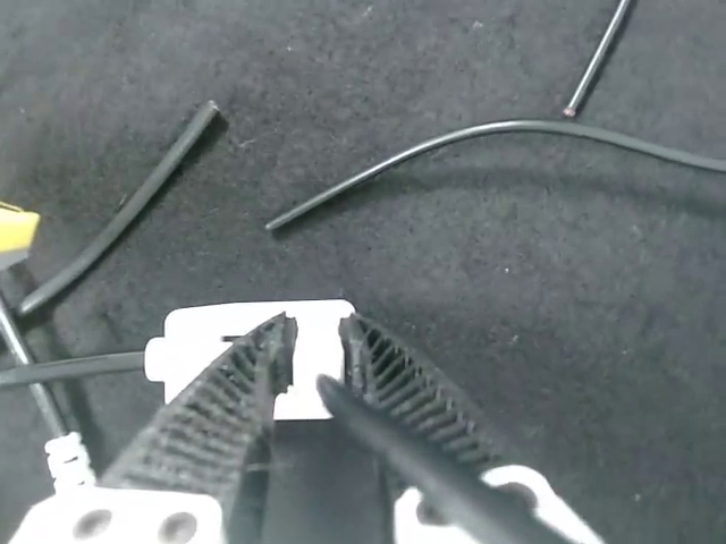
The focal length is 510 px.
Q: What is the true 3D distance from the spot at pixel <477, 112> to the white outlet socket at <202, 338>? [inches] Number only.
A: 3.8
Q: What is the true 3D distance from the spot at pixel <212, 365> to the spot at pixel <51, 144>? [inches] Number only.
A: 4.0
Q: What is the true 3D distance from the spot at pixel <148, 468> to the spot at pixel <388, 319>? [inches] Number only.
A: 3.0
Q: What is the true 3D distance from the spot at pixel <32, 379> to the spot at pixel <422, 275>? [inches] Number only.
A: 4.6
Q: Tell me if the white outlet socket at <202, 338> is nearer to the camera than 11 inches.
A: yep
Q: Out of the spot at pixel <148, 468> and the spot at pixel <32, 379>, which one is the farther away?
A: spot at pixel <32, 379>
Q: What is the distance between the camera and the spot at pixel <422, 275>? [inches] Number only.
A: 5.6
